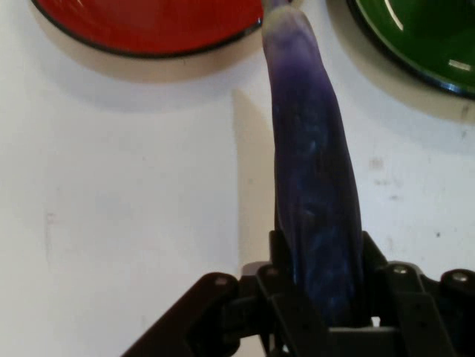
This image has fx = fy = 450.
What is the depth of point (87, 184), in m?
0.33
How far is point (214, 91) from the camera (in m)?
0.34
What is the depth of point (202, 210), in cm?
31.9
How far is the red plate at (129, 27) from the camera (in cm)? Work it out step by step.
True size ≈ 13.9 cm
Edges: (59, 28), (255, 28)
Size in pixels = 255 − 59 = 196 px
Distance from the camera = focal length × true size / size in pixels = 450 × 13.9 / 196 = 31.9 cm
